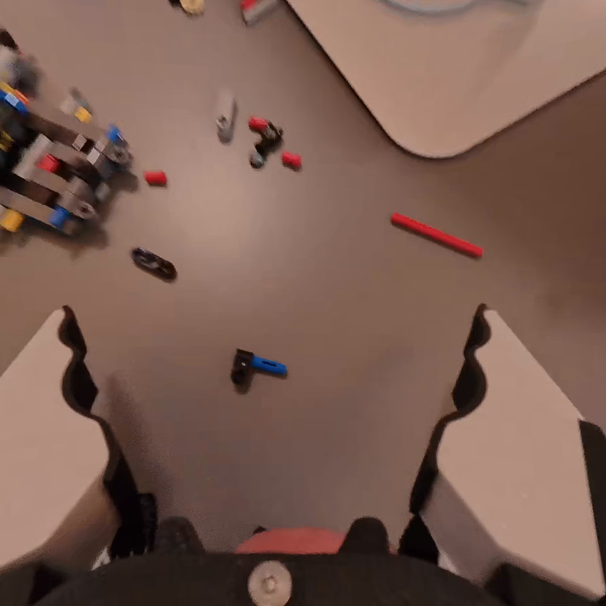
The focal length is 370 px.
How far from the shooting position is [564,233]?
0.206 metres

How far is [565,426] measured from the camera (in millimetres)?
81

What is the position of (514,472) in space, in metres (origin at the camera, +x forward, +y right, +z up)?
(0.070, 0.039, -0.032)

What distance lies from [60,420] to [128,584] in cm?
4.1

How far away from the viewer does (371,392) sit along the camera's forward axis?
17.3 centimetres

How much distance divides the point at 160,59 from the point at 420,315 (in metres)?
0.195

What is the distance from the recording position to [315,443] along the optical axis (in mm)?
164

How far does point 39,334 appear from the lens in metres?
0.097

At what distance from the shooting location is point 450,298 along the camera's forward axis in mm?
190

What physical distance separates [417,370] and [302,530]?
88 mm

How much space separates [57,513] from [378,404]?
0.455 ft

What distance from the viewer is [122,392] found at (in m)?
0.160

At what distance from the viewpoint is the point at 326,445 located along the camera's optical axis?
0.164 metres

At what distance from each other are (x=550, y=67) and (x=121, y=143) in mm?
237

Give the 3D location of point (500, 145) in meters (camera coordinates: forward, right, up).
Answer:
(0.216, 0.106, 0.083)

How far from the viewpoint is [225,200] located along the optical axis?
0.190 metres

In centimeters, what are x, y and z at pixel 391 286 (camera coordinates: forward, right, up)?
(18.8, 4.3, 0.7)

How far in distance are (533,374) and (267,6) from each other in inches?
9.23
